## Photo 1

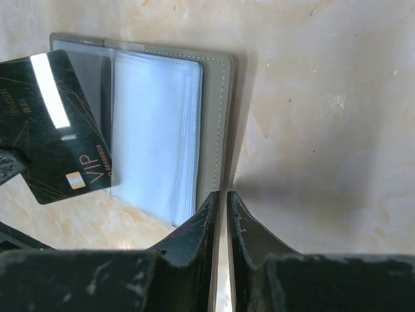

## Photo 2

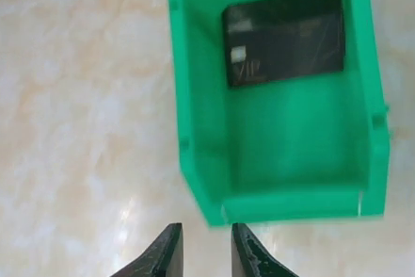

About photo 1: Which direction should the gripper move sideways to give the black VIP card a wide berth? right
